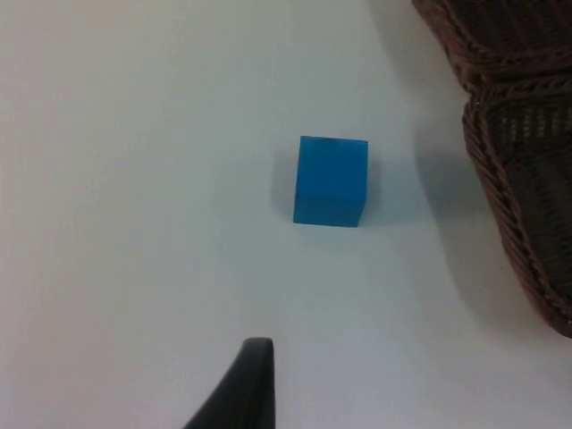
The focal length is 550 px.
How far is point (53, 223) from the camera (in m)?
0.413
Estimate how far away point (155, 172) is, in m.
0.436
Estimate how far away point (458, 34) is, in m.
0.411
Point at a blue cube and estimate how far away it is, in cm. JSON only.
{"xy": [332, 164], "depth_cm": 38.6}
